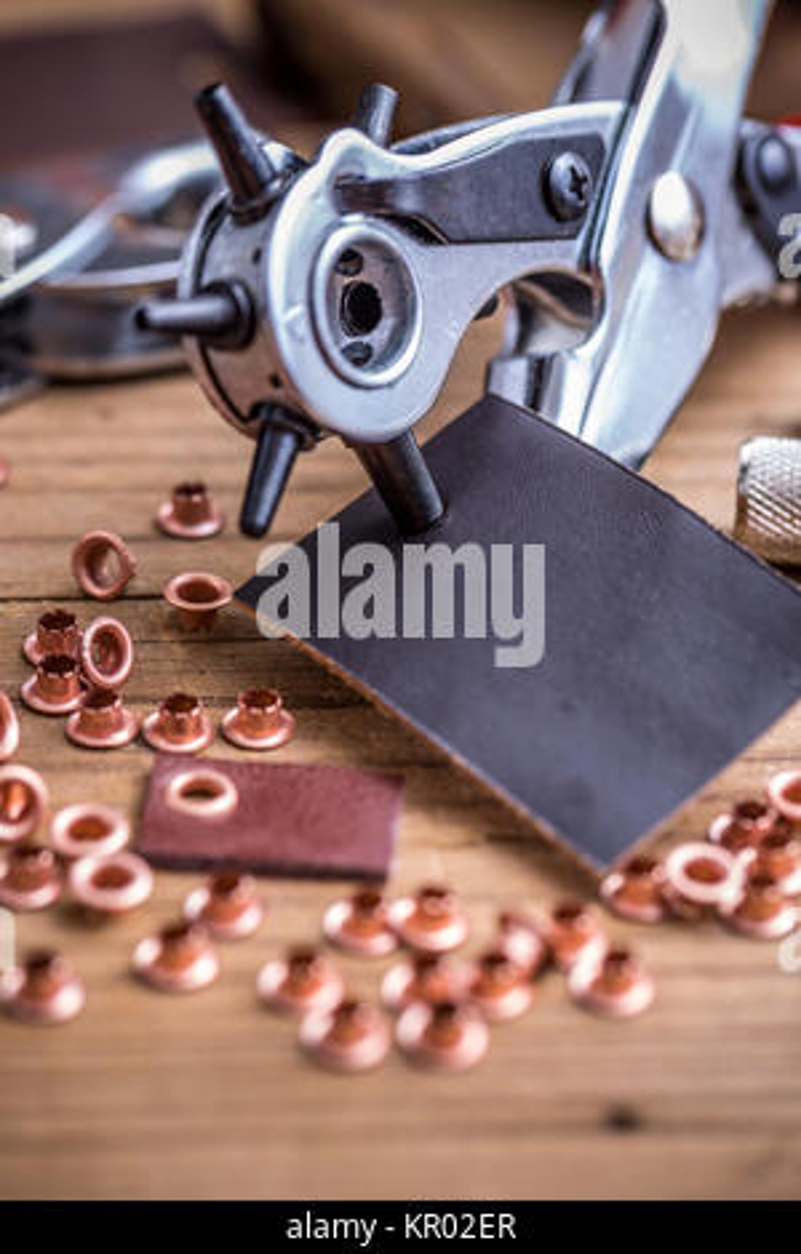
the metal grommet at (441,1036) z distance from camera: 0.232 metres.
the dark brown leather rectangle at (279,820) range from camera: 0.256 metres.
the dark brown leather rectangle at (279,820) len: 0.025 metres.
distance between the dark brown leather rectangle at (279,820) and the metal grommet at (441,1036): 0.033 metres.
